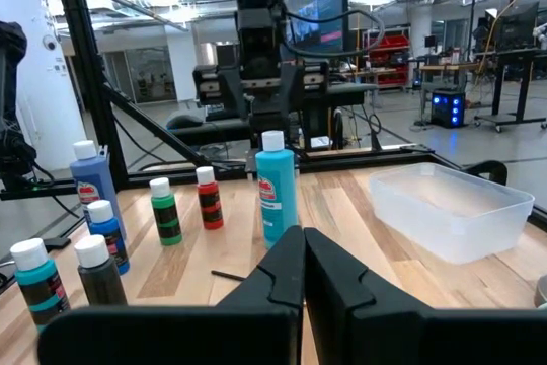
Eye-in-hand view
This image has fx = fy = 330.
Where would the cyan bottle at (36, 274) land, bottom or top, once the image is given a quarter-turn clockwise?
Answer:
top
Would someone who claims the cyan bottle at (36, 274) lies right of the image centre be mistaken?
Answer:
yes
